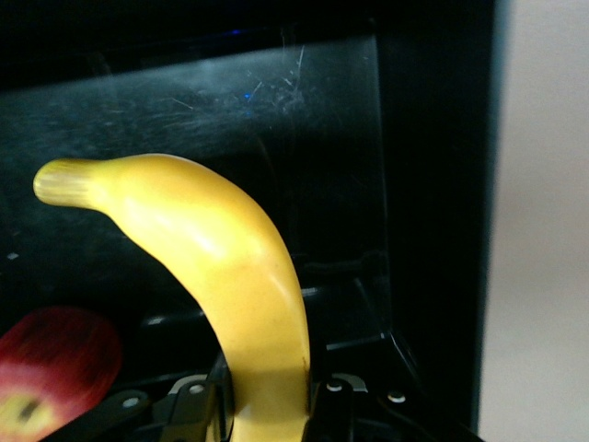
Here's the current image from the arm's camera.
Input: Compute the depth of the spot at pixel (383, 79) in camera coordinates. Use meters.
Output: It's about 0.193 m away.
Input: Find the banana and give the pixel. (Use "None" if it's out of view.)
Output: (221, 267)
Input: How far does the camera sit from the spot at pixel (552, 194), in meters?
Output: 0.238 m from the camera.
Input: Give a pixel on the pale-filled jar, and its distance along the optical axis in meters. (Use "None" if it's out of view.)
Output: None
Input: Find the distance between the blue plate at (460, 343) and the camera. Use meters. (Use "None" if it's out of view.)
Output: None
